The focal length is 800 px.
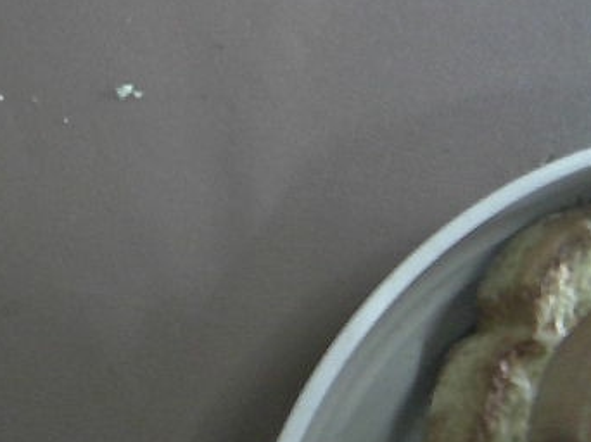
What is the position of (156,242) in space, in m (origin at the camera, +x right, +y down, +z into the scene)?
(-0.029, 0.005, 0.166)

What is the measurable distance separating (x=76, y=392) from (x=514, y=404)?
0.084 meters

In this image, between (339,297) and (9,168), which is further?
(339,297)

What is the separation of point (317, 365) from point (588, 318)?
0.058 metres

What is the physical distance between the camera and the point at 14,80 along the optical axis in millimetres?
157

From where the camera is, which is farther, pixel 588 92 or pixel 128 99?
pixel 588 92

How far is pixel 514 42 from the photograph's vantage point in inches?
7.39

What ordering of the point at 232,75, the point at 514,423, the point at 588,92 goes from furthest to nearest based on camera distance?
the point at 588,92
the point at 232,75
the point at 514,423

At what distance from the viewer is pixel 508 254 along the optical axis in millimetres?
170

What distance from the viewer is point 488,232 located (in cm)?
17.3

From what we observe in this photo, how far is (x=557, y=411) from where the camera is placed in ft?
0.438

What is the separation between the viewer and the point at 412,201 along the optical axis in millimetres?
182

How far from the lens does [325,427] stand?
172mm

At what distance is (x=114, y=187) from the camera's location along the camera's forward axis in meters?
0.164

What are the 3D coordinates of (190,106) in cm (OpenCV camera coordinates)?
(-2.2, -2.4, 16.7)

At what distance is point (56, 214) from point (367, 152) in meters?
0.068

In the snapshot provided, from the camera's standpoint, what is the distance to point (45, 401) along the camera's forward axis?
0.161 meters

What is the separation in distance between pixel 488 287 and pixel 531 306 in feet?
0.042

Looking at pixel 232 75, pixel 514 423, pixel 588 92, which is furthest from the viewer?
pixel 588 92

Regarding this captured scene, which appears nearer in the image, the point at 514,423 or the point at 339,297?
the point at 514,423

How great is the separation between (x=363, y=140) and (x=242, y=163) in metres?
0.028

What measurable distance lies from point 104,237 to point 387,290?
0.198ft

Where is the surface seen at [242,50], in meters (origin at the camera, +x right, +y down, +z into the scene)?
(-0.011, -0.036, 0.170)
